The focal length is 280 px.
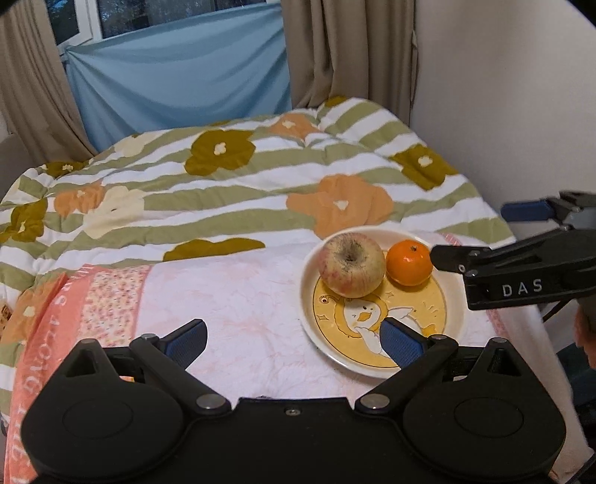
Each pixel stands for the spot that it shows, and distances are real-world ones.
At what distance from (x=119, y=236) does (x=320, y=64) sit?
99.7cm

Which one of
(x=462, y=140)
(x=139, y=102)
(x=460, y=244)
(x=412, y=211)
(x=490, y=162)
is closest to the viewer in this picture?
(x=460, y=244)

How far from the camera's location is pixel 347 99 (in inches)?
40.34

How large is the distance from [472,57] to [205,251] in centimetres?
116.5

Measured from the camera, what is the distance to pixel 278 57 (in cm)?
113.3

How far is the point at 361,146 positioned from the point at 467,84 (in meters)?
0.57

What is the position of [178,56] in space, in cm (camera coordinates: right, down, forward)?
(-56.5, -99.4, 101.5)

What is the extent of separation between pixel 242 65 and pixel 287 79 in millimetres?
249

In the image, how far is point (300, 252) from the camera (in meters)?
0.38

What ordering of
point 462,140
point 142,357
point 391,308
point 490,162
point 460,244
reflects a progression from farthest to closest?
1. point 462,140
2. point 490,162
3. point 460,244
4. point 391,308
5. point 142,357

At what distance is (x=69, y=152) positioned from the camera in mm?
1055

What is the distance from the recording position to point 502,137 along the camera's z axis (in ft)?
2.31

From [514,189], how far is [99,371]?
110.0cm

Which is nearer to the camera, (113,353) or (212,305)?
(113,353)

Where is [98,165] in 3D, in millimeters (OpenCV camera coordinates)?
(-907, -433, 1007)

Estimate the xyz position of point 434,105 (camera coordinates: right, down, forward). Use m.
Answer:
(0.665, -0.717, 1.035)

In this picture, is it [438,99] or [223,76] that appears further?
[223,76]

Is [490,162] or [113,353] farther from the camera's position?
[490,162]

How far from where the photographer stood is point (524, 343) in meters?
0.25

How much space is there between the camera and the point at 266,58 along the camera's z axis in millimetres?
1127

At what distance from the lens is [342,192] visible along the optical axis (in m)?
0.74

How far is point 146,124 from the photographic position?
1.22 meters

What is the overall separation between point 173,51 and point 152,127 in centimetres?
43.7
